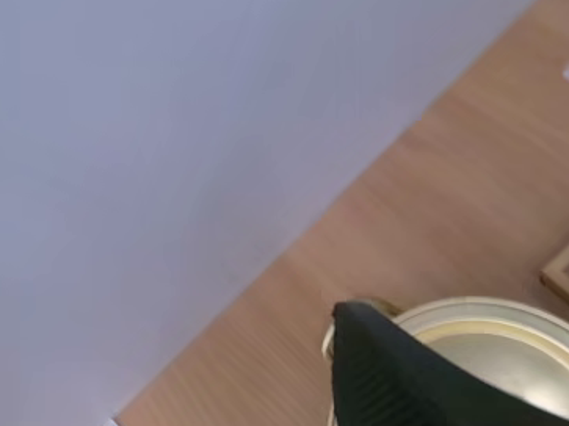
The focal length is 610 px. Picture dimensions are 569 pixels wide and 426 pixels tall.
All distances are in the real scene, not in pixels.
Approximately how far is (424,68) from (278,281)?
196mm

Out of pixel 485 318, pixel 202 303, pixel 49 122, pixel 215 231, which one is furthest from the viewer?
pixel 202 303

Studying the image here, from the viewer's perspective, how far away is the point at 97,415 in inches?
19.01

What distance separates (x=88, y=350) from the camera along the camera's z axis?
1.332 feet

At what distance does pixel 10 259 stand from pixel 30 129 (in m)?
0.080

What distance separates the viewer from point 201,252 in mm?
416

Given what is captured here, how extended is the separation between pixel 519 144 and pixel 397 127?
0.088 m

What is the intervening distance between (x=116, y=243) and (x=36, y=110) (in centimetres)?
11.7

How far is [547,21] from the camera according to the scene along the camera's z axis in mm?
477

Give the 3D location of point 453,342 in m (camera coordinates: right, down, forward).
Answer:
(0.097, 0.075, 0.365)

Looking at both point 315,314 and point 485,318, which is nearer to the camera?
point 485,318

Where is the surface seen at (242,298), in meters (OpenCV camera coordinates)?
(-0.035, 0.069, 0.497)

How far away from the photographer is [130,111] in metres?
0.285

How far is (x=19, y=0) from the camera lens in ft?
0.689

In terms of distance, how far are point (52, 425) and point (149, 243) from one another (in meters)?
0.182

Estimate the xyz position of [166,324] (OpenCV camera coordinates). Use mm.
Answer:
(-88, 84, 453)

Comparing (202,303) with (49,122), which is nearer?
(49,122)

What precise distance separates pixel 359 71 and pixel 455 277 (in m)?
0.162

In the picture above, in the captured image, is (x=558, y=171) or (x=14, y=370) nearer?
(x=14, y=370)

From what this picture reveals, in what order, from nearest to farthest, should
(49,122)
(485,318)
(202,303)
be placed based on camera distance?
(49,122) < (485,318) < (202,303)

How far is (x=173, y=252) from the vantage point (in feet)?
1.292

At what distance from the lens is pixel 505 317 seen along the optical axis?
0.356m

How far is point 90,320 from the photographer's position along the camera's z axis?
0.383 m
